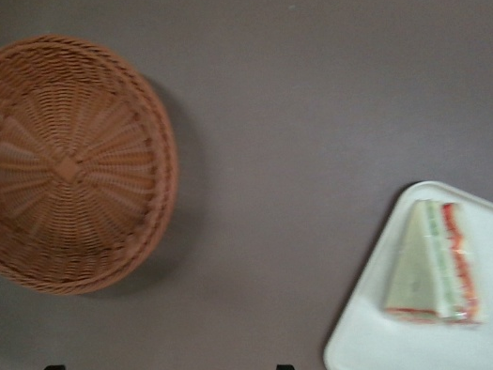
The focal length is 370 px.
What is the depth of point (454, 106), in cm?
41.4
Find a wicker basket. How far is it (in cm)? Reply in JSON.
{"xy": [59, 154], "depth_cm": 46.2}
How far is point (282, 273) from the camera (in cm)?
45.4
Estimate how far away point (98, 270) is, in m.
0.426
